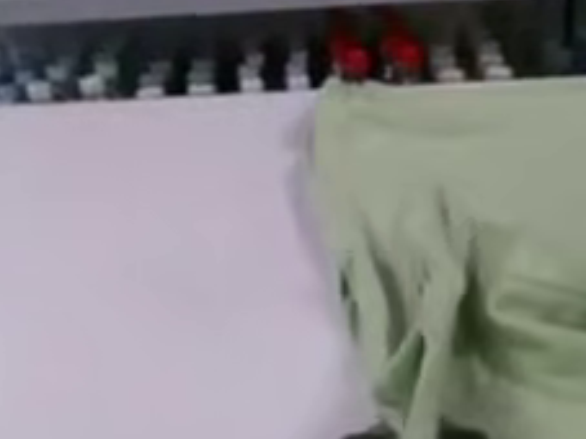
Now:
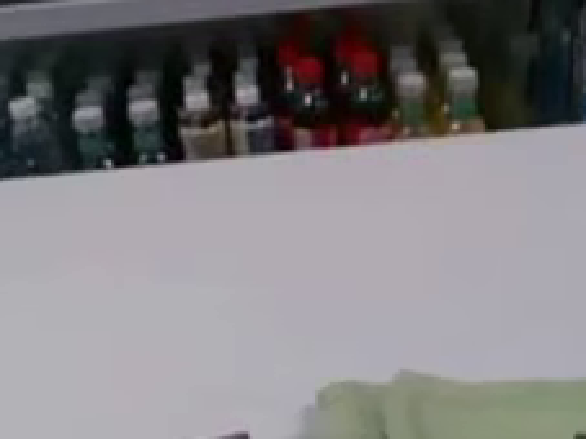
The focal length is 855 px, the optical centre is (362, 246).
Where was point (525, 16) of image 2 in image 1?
[559, 21]
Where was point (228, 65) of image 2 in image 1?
[280, 57]
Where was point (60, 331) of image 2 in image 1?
[190, 201]
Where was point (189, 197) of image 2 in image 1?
[283, 118]
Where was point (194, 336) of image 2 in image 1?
[296, 207]
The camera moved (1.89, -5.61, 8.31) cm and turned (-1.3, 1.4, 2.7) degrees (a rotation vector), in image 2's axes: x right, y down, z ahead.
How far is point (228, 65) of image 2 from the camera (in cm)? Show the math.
Same point in image 1: (280, 57)
Lens distortion: small
Without the rotation = (280, 57) rotated by (1.3, -1.4, -2.7) degrees = (249, 41)
Disparity in y = 41 - 65 = -24 px
Pixels from centre = 41 - 246 = -205 px
Depth = (focal length * move down - pixels from centre * move ahead) / disparity = (855 * (-5.61) - (-205) * 8.31) / (-24) = (-4796.55 - (-1703.55)) / (-24) = -3093 / (-24) = 128.9 cm
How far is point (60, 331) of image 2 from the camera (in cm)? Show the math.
Same point in image 1: (190, 201)
Lens distortion: small
Without the rotation = (190, 201) rotated by (1.3, -1.4, -2.7) degrees = (166, 190)
Disparity in y = 190 - 331 = -141 px
Pixels from centre = 190 - 246 = -56 px
Depth = (focal length * move down - pixels from centre * move ahead) / disparity = (855 * (-5.61) - (-56) * 8.31) / (-141) = (-4796.55 - (-465.36)) / (-141) = -4331.19 / (-141) = 30.7 cm
